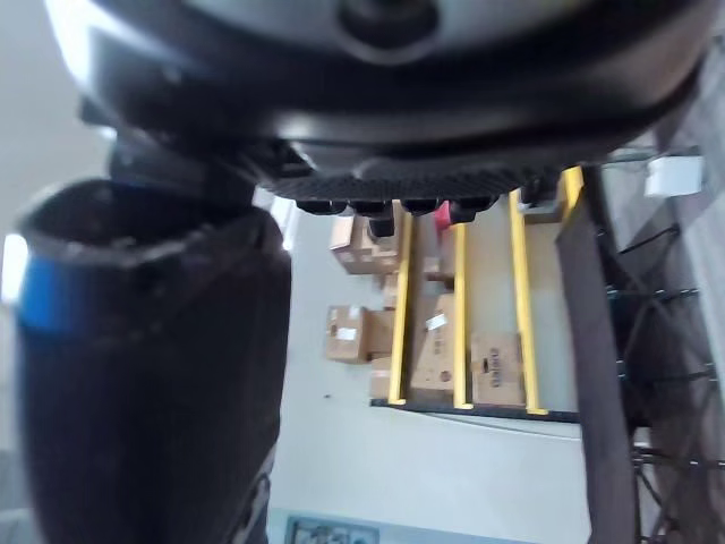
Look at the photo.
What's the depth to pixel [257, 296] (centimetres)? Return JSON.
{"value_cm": 6.5}
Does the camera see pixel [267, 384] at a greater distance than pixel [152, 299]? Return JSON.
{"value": true}
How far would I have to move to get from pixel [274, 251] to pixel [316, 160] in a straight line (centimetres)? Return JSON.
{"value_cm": 2.2}
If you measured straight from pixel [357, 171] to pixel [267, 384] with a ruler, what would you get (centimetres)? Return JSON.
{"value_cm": 4.7}
